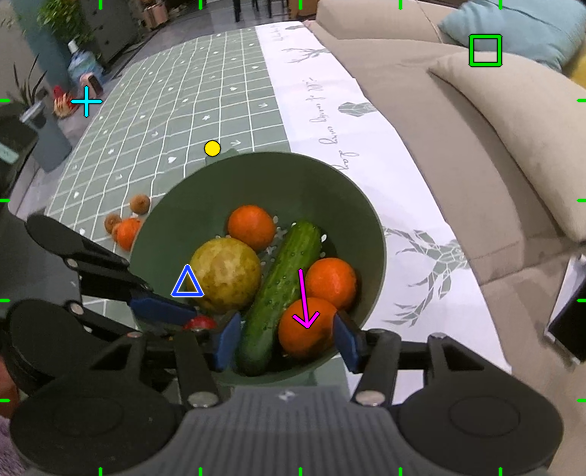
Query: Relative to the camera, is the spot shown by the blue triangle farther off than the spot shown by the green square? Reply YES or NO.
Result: NO
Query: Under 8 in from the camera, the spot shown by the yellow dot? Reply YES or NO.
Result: NO
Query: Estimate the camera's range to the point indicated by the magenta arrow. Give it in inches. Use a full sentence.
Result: The camera is separated from the point indicated by the magenta arrow by 6.8 in.
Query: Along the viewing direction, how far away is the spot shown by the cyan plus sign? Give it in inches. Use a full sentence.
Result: The camera is separated from the spot shown by the cyan plus sign by 68.0 in.
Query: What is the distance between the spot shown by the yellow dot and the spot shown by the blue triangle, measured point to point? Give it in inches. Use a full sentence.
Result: The actual distance between the spot shown by the yellow dot and the spot shown by the blue triangle is close to 9.4 in.
